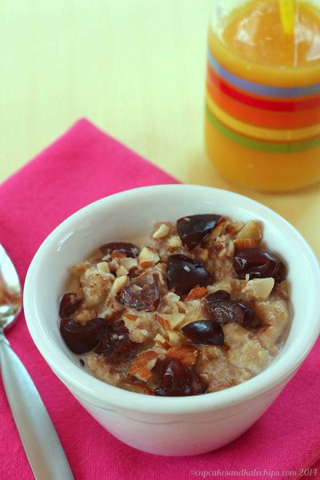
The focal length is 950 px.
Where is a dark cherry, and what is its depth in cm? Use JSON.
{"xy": [179, 381], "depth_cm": 35.3}
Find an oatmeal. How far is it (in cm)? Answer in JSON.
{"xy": [179, 308], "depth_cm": 38.0}
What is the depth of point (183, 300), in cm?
38.8
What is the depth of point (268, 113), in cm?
47.1
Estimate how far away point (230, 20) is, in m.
0.474
